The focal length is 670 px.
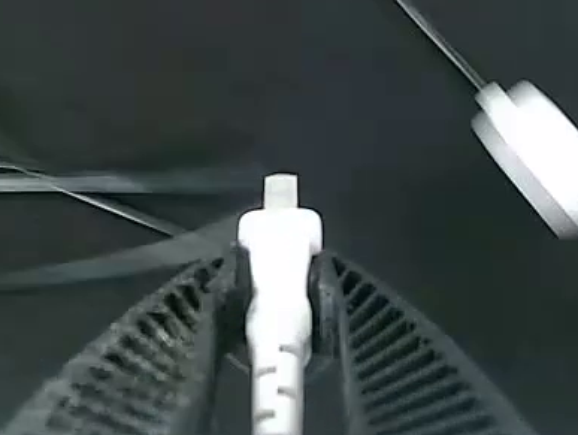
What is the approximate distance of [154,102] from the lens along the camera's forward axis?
267mm

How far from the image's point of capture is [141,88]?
268mm

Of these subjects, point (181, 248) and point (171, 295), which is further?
point (181, 248)

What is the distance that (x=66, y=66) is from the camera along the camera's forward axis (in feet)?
0.874

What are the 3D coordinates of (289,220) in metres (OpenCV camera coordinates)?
(0.000, 0.001, 0.131)

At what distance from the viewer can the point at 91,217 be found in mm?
256

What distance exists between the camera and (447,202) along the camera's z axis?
0.273 m

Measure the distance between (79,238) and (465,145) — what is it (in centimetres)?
15.7

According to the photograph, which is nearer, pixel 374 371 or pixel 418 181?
pixel 374 371

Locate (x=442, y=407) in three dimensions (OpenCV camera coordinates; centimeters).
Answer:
(2.0, 2.5, 9.0)

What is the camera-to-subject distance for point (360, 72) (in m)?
0.281

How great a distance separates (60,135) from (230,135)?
6.3cm

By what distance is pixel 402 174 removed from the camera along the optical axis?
0.898 feet

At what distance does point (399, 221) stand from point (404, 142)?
3.4 centimetres

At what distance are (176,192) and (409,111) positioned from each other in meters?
0.102

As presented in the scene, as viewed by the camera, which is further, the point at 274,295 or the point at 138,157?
the point at 138,157

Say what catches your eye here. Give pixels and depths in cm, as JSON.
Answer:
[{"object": "white plug", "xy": [278, 235], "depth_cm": 12.9}]

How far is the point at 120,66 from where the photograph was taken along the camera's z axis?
0.882 feet
